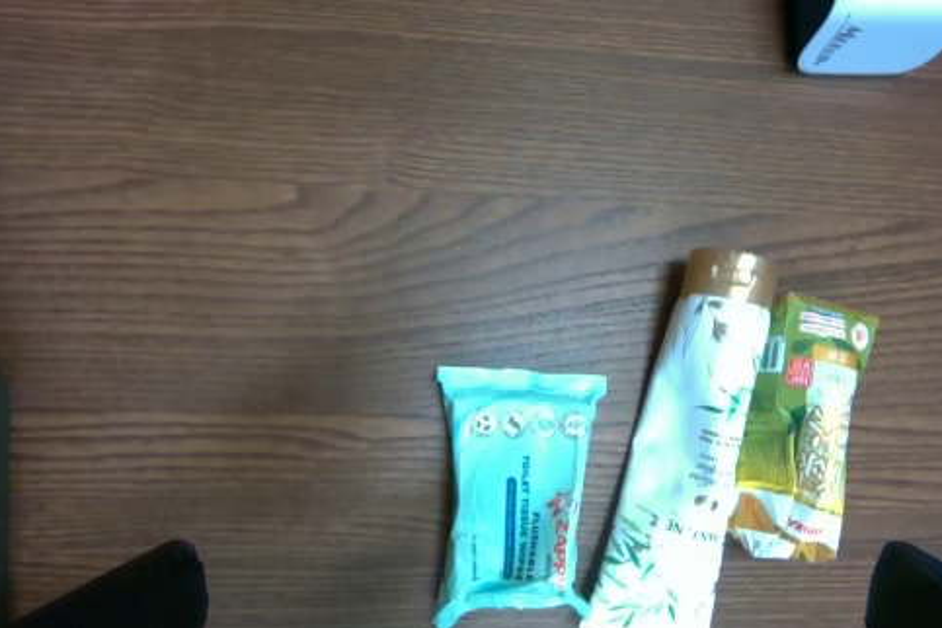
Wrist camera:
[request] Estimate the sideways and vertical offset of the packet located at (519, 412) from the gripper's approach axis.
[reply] left: 0.3 cm and down: 9.5 cm
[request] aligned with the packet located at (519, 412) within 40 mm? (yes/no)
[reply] no
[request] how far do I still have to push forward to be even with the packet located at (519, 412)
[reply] roughly 20.3 cm
